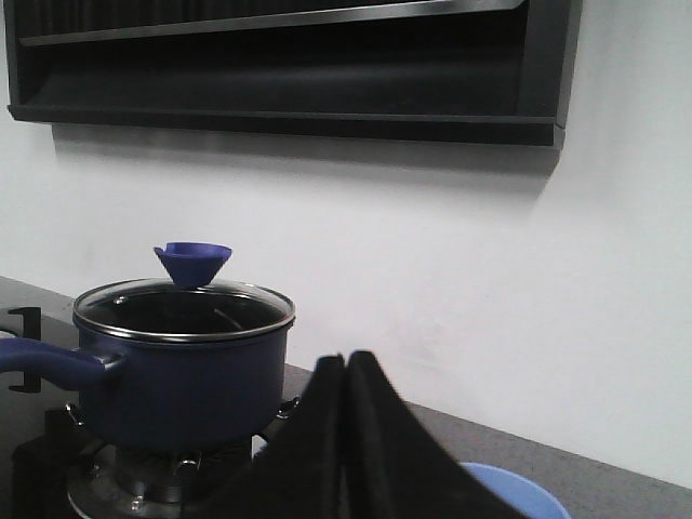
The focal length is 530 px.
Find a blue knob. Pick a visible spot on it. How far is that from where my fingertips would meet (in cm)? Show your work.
Where the fingertips would meet: pixel (353, 392), depth: about 11.7 cm
Blue knob: pixel (193, 264), depth: about 41.1 cm
Forward = object depth - fingertip depth = 41.1 - 11.7 = 29.4 cm
Right of the fingertips: about -12.3 cm
Down from the fingertips: about -1.9 cm
Straight-line distance = sqrt(forward^2 + right^2 + down^2) = sqrt(29.4^2 + (-12.3)^2 + (-1.9)^2) = 31.9 cm
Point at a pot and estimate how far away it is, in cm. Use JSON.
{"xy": [178, 385], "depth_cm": 35.6}
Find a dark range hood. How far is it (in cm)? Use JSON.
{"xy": [293, 65], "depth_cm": 63.9}
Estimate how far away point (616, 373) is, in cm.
53.3
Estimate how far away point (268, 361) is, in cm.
39.7
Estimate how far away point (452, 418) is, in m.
0.599
